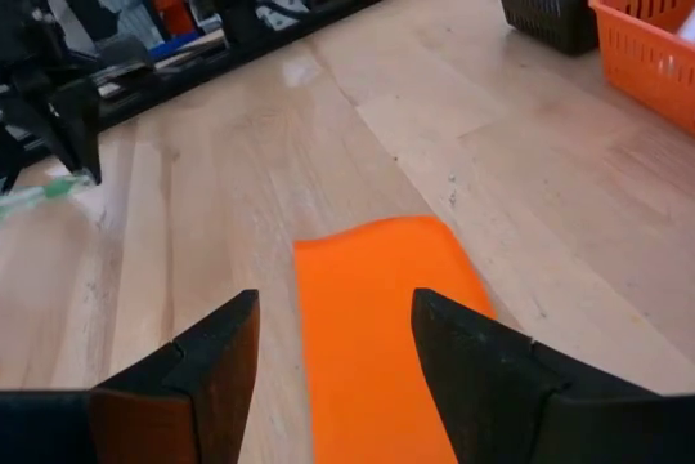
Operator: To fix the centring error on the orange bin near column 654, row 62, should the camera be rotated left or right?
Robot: Right.
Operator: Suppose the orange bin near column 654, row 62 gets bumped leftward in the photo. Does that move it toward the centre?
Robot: Yes.
